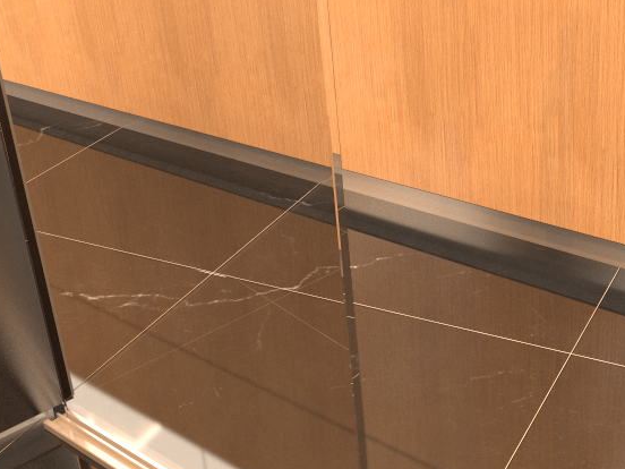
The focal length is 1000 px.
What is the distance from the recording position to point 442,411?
2218 millimetres

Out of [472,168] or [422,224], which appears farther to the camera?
[422,224]

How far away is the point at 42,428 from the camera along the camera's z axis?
2.27 metres

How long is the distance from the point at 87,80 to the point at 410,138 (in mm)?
1382

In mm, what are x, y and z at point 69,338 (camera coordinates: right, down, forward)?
(-511, 218, 2106)

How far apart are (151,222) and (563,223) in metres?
1.33

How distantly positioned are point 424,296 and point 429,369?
32 centimetres

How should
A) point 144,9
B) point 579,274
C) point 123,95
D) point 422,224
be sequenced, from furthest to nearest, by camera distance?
point 422,224
point 579,274
point 123,95
point 144,9

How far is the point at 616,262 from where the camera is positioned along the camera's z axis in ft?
8.77

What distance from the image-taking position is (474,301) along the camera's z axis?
8.49 feet

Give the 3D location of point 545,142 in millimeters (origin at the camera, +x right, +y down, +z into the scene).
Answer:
(593, -237, 2590)

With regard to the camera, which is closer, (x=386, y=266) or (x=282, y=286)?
(x=282, y=286)

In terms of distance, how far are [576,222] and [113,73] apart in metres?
1.45

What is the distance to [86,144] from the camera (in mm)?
1752

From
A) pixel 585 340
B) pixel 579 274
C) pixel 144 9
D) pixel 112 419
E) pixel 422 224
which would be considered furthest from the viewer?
pixel 422 224

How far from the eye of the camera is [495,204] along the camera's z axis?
110 inches

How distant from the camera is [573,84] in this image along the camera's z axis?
2465 millimetres

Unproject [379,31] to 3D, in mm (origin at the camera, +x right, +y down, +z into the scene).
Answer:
(188, -568, 2789)

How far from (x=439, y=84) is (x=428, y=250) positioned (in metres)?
0.46

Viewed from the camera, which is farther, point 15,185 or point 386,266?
point 386,266

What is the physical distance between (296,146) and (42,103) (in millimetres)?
626

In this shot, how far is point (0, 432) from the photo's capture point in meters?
2.18

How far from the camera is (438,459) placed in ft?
6.84
